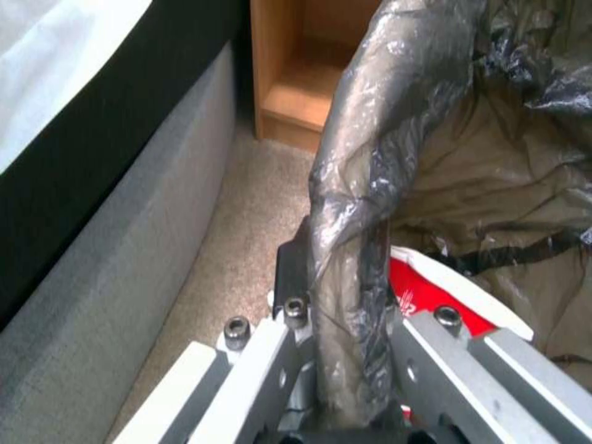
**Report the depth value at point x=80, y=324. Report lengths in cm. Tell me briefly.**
The camera sees point x=80, y=324 at a depth of 28.7 centimetres.

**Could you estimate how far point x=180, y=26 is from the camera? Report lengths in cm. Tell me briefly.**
The distance between the lens and point x=180, y=26 is 36.5 centimetres.

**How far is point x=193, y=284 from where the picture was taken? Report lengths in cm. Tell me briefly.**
The camera sees point x=193, y=284 at a depth of 48.7 centimetres.

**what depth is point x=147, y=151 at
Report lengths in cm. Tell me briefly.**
The depth of point x=147, y=151 is 34.8 centimetres.

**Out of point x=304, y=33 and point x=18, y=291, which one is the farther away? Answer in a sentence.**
Comparing how far point x=304, y=33 and point x=18, y=291 are from the camera, the farther is point x=304, y=33.

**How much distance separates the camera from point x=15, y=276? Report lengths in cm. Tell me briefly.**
The depth at point x=15, y=276 is 22.8 centimetres.

